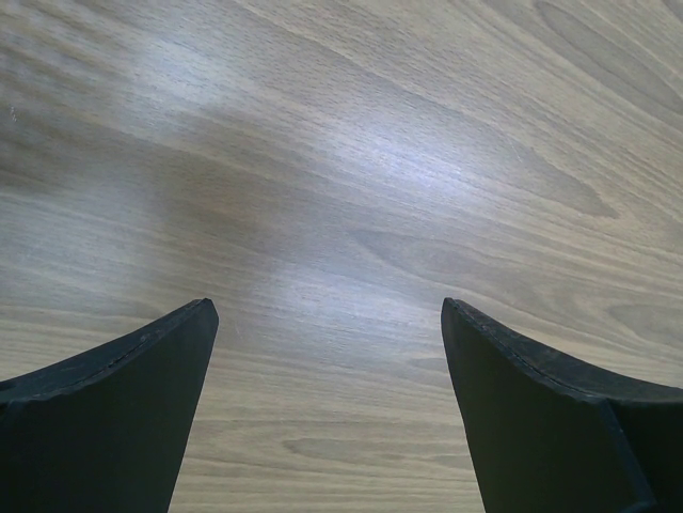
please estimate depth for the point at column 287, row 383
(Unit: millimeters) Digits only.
242
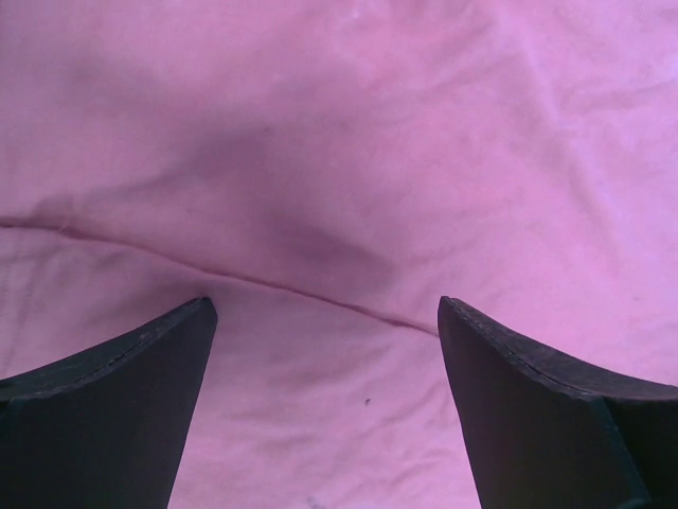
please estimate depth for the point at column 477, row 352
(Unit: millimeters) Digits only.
111
